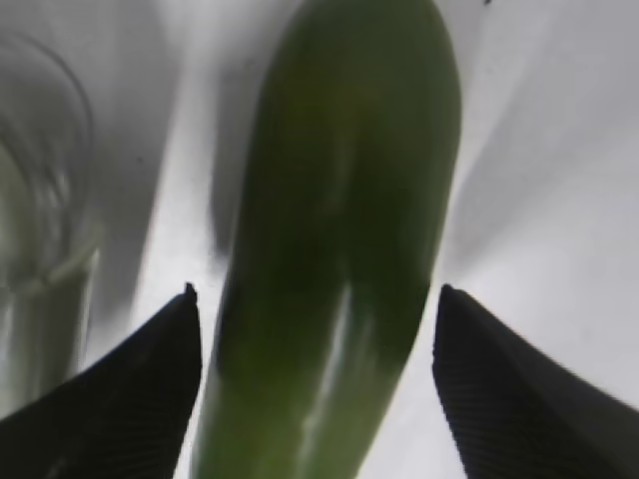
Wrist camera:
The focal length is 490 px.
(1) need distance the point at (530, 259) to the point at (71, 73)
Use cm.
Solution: 12.1 cm
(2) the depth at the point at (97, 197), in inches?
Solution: 5.0 in
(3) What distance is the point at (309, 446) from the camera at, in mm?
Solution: 107 mm
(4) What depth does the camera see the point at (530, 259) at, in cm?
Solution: 13.0 cm
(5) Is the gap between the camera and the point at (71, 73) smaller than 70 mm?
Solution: No
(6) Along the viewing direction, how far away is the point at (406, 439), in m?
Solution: 0.170 m
